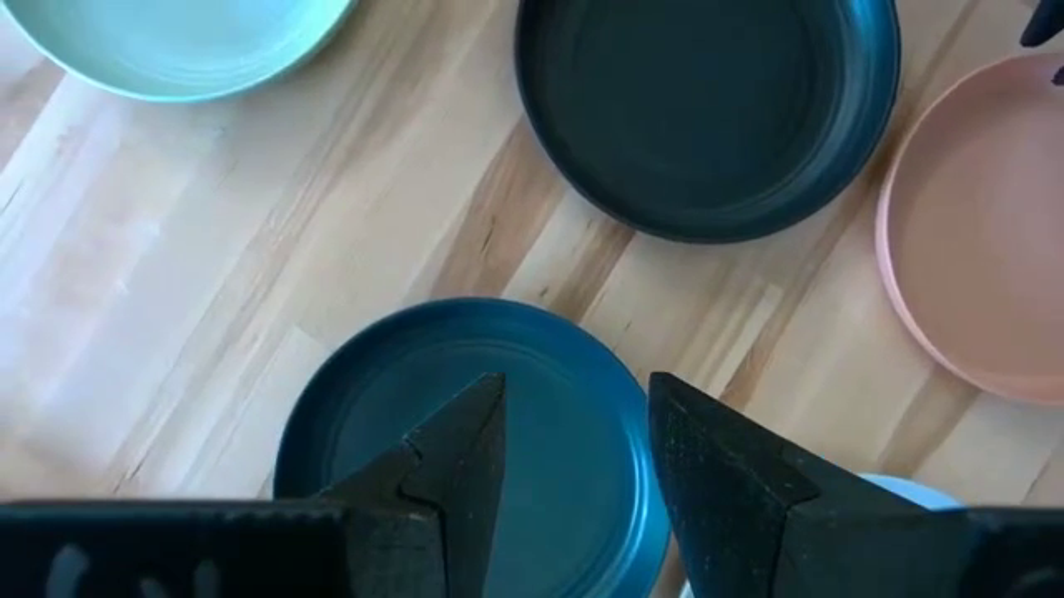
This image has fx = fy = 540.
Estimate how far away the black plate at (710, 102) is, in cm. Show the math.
Real span: about 18.4 cm
Edge pixels: (531, 121), (886, 121)
Span in pixels = 886 - 531 = 355 px
Depth = focal length * real span / span in pixels = 540 * 18.4 / 355 = 28.0 cm
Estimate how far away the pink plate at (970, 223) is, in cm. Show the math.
Real span: about 16.8 cm
Edge pixels: (970, 75), (970, 381)
Span in pixels = 381 - 75 = 306 px
Depth = focal length * real span / span in pixels = 540 * 16.8 / 306 = 29.6 cm
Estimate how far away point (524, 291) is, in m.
0.297
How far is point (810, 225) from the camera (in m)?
0.299
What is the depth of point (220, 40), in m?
0.291
